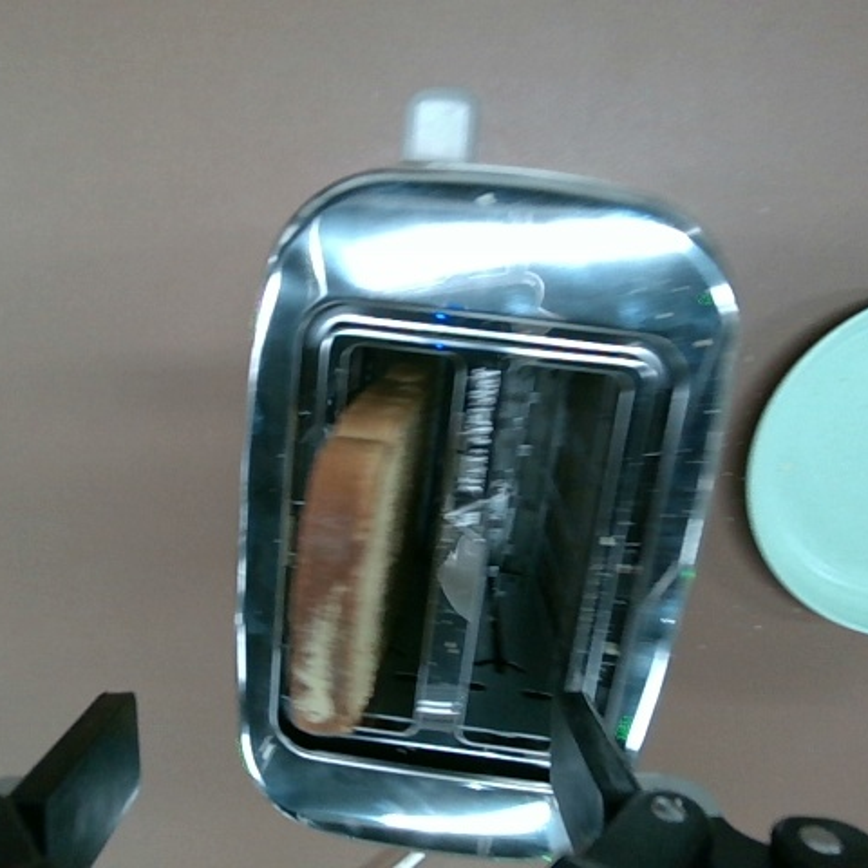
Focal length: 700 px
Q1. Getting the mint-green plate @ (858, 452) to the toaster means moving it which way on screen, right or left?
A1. Left

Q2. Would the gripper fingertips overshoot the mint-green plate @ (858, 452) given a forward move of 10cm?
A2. No

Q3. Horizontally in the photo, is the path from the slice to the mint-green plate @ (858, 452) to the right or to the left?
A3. Right

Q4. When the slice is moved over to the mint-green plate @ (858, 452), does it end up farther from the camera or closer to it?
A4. Farther

